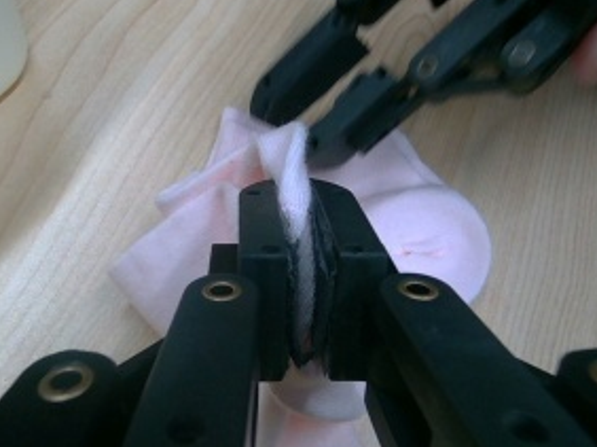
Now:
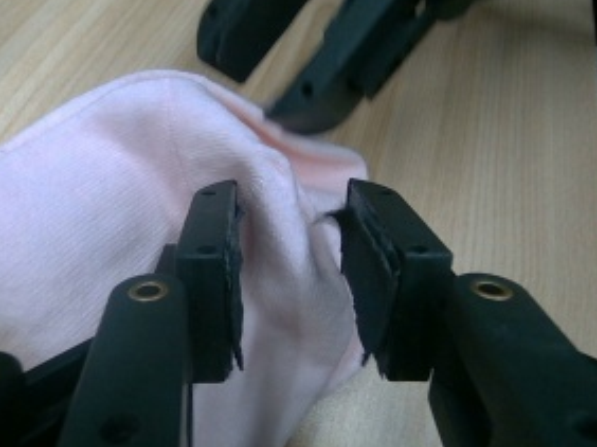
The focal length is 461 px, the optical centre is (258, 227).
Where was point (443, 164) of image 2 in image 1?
[509, 184]
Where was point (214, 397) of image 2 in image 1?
hidden
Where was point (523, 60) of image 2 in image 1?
[593, 93]
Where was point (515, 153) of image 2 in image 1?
[575, 180]
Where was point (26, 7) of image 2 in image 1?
[167, 25]
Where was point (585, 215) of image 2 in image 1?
out of view
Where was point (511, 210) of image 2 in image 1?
[565, 230]
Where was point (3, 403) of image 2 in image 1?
on the gripper
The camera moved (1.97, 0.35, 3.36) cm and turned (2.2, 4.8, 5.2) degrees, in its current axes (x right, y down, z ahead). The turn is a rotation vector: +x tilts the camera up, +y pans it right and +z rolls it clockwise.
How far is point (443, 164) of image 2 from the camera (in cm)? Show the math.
In image 1: (509, 184)
Lens distortion: small
Corrected for the turn = (509, 184) rotated by (-2.2, -4.8, -5.2) degrees = (456, 183)
Shift in y = 183 - 164 = 19 px
Pixels from centre = 183 - 227 = -44 px
Depth = (focal length × move down - pixels from centre × move ahead) / shift = (461 × 0.35 - (-44) × 3.36) / 19 = (161.35 - (-147.84)) / 19 = 309.19 / 19 = 16.3 cm
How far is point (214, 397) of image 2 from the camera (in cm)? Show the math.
In image 1: hidden, so can't triangulate
Depth ≈ 9.9 cm
